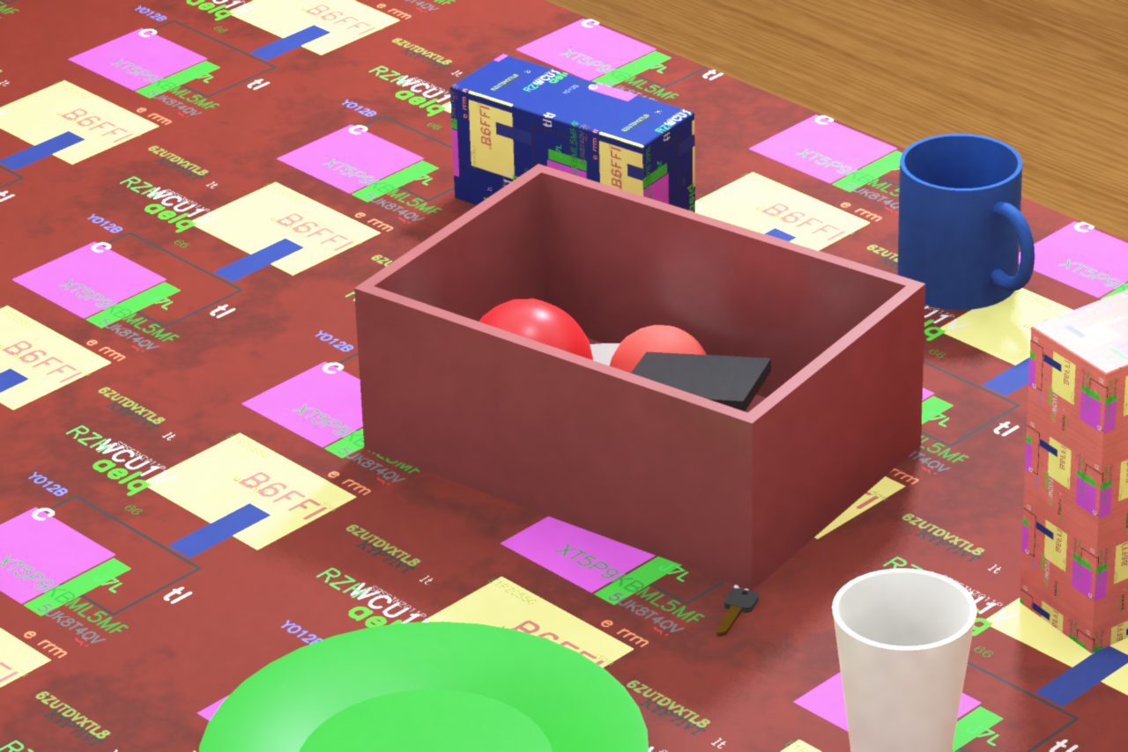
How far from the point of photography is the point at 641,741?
7.268ft

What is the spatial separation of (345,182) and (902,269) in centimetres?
43.2

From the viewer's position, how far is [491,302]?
2.583 metres

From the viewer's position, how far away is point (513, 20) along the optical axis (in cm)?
306.6

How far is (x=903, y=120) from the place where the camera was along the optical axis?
4843 millimetres

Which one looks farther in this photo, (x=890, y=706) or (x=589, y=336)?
(x=589, y=336)

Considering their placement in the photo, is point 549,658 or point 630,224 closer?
point 549,658

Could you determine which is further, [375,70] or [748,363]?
[375,70]

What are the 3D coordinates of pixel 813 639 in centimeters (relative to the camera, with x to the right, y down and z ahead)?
(14.9, 15.8, 232.4)

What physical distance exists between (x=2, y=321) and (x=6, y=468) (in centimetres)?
19.3

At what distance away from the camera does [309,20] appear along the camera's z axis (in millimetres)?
3075

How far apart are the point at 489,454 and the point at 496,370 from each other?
6.5cm

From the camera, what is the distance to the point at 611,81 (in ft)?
9.744

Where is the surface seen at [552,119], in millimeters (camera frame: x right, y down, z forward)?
(-8, -180, 2720)

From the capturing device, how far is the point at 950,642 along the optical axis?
2.139 metres

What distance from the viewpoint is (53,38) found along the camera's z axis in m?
3.060

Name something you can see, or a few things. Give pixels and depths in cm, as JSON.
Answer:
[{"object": "tile", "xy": [708, 375], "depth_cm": 243.0}, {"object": "cup", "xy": [902, 659], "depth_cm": 213.7}]

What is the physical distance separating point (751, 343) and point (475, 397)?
0.210m
